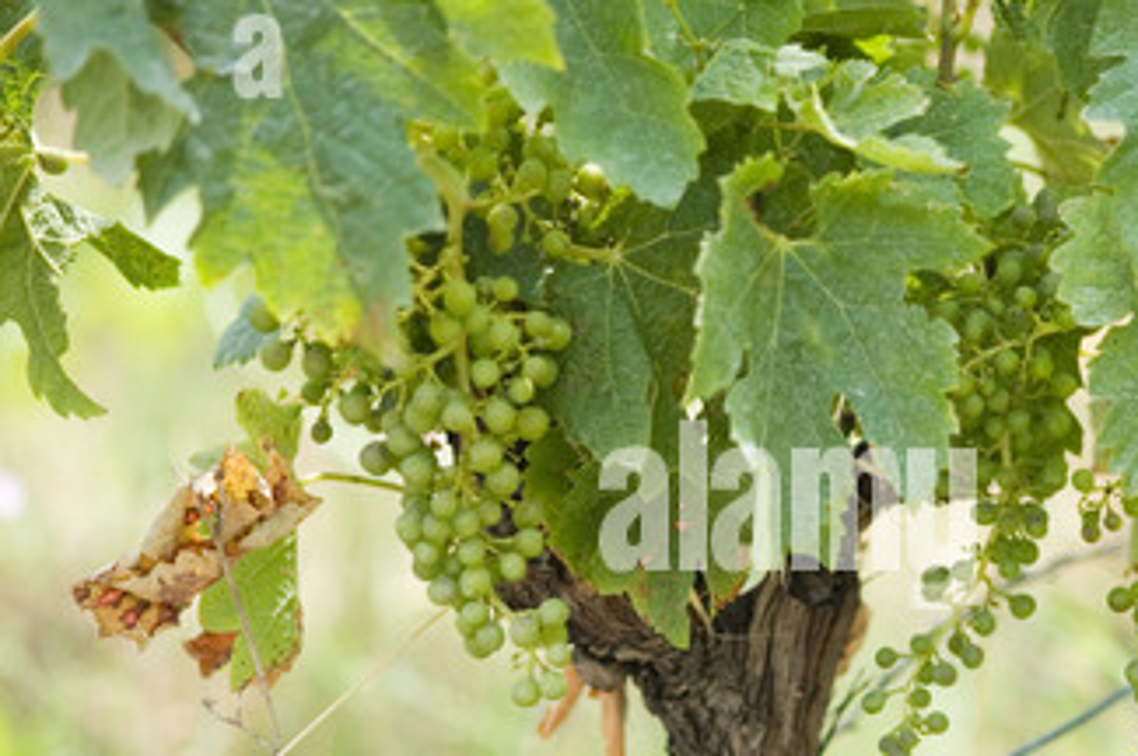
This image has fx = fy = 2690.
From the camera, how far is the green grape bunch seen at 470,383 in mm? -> approx. 919 millimeters
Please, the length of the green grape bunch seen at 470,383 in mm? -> approx. 191 millimeters
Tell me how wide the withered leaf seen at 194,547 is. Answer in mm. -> approx. 63 millimeters
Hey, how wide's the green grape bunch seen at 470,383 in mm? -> approx. 102 millimeters
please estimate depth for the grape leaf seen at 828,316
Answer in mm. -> approx. 901 millimeters
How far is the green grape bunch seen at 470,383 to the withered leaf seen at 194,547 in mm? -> approx. 166 millimeters
